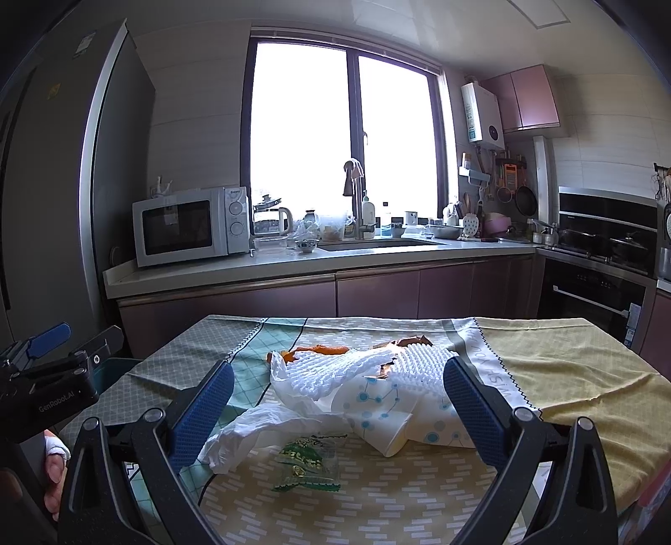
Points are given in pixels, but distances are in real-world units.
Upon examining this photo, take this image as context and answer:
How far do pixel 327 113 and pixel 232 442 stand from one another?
1.734 meters

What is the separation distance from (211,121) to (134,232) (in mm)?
741

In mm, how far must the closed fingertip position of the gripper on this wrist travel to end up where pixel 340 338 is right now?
350

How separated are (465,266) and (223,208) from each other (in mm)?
1059

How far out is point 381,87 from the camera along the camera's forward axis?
143.5 cm

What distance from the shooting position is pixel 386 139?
5.132 ft

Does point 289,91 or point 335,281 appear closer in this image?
point 335,281

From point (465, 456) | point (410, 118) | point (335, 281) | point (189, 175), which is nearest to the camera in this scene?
point (465, 456)

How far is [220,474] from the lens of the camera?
183 mm

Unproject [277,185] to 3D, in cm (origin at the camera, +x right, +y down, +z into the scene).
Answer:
(-34.8, -61.4, 138.7)

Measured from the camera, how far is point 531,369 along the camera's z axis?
1.024 ft

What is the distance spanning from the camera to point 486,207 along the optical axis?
5.764 feet

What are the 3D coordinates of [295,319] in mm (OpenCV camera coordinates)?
(-90, 62, 544)

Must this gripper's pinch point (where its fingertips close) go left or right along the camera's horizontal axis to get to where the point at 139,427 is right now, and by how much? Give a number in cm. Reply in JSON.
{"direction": "left", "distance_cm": 6.4}

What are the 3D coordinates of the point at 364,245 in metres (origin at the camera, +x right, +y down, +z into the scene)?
(0.148, -0.243, 1.364)

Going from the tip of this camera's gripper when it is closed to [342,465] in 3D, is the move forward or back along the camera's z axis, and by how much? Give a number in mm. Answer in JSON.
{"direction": "forward", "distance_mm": 75}

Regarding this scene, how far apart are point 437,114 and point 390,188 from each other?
86.5 centimetres

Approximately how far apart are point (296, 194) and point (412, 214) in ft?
2.408

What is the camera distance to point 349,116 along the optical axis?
4.645 feet

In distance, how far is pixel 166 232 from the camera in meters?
0.798

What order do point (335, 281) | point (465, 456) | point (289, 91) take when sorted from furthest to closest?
point (289, 91), point (335, 281), point (465, 456)

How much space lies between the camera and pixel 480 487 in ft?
0.510

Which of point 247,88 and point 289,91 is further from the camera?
point 289,91

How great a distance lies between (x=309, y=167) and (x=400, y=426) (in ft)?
4.966

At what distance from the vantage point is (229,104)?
1033mm

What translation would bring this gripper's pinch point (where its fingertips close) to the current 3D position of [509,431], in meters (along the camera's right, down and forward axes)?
(0.054, 0.008, -0.070)

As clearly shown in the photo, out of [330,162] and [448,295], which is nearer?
[448,295]
